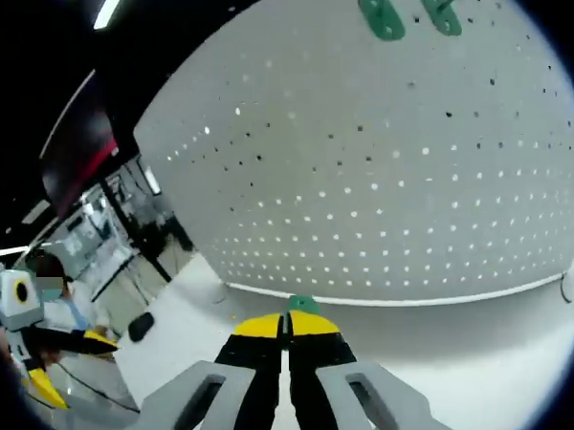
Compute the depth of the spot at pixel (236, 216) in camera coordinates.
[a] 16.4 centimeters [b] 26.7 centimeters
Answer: b
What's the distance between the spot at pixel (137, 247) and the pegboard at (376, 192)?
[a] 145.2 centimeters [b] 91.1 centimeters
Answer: b
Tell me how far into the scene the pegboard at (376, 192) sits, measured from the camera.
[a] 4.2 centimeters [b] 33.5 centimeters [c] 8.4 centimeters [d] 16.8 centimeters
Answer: d
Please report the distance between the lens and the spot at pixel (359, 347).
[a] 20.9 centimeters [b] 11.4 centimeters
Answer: a
